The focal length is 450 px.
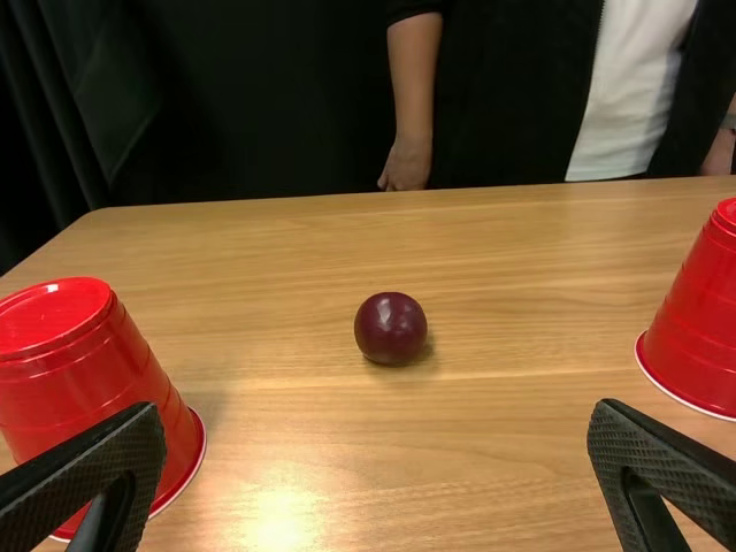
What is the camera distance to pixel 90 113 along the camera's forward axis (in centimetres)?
61.3

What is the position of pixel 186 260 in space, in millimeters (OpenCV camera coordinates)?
(-198, -14, 481)

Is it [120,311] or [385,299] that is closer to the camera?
[120,311]

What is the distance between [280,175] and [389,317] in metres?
0.444

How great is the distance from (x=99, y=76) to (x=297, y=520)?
0.623m

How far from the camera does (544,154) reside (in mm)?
657

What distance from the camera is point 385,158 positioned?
0.694 m

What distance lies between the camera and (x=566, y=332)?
34.8 centimetres

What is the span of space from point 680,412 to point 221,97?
0.630 m

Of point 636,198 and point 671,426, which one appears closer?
point 671,426

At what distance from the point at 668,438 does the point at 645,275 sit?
15.83 inches

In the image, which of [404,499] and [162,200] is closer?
[404,499]

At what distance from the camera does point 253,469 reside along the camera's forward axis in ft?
0.856

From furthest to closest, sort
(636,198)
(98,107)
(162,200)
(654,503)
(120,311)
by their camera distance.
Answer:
(162,200) > (98,107) > (636,198) > (120,311) > (654,503)

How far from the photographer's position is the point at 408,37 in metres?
0.612

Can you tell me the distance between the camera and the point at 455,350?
0.339 meters

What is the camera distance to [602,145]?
0.653 m

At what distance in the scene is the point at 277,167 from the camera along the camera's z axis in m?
0.681

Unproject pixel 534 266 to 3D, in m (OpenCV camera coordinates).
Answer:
(0.157, -0.007, 0.434)

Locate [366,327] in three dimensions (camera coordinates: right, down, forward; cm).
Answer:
(-0.4, 3.7, 31.6)

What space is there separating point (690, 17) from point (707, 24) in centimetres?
2.3

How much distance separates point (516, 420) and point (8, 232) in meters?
0.723

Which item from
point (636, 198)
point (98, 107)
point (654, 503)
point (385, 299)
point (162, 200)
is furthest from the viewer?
point (162, 200)
